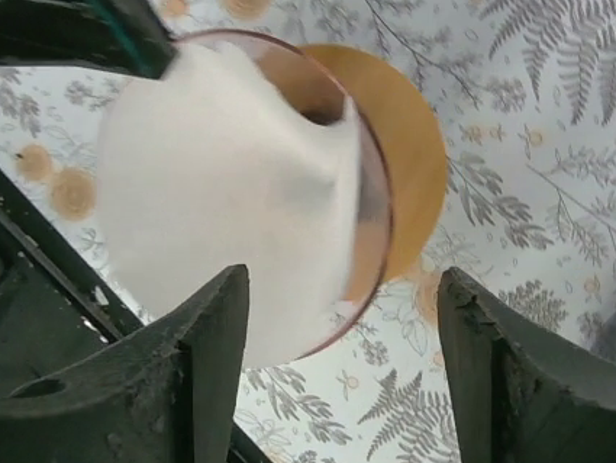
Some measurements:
What's the z-distance of the surface at column 584, row 35 from the camera?

~36.3 cm

How far away from the viewer does the surface at column 190, row 3 sit?

~41.8 cm

how far away is the surface at column 390, row 112 from the surface at column 155, row 396

~19.7 cm

